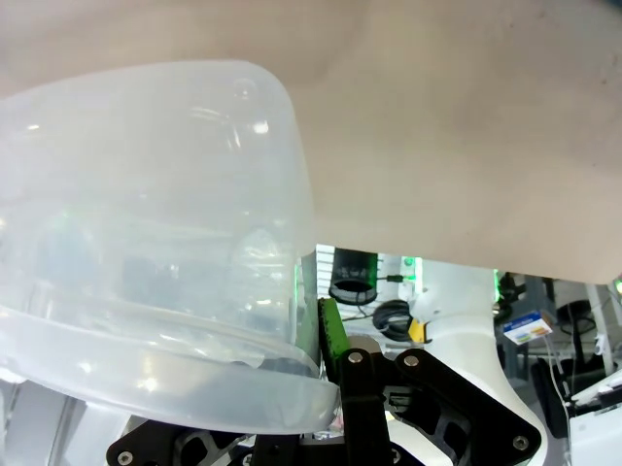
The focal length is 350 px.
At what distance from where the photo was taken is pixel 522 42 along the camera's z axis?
189 millimetres

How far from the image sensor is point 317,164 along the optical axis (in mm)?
307

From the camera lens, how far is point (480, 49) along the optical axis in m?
0.202

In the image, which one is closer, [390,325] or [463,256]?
[463,256]

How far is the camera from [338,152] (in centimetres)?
29.5

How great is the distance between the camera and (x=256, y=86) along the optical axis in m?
0.241

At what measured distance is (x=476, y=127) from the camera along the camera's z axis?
0.827 ft

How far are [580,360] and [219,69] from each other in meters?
2.561

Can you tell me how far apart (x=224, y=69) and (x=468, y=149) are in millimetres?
206

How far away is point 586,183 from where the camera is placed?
0.873 feet

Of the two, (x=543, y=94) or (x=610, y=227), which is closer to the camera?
(x=543, y=94)

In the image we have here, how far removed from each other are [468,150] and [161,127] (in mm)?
247

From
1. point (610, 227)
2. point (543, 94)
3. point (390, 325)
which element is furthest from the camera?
point (390, 325)

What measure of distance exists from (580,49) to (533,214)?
0.179m

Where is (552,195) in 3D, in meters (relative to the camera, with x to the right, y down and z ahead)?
(0.236, -0.044, 0.288)

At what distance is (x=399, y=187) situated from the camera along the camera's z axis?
31.6cm

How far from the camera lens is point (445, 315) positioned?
47.2 centimetres

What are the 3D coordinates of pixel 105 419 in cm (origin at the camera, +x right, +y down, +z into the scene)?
(-58.3, 50.9, 78.5)

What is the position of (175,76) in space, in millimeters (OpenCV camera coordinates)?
(-104, -125, 236)

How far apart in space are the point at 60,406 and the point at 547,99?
3.435 metres

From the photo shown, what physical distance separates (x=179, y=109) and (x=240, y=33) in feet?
0.237

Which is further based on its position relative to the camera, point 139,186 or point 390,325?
point 390,325

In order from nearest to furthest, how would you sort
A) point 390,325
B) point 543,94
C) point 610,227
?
1. point 543,94
2. point 610,227
3. point 390,325
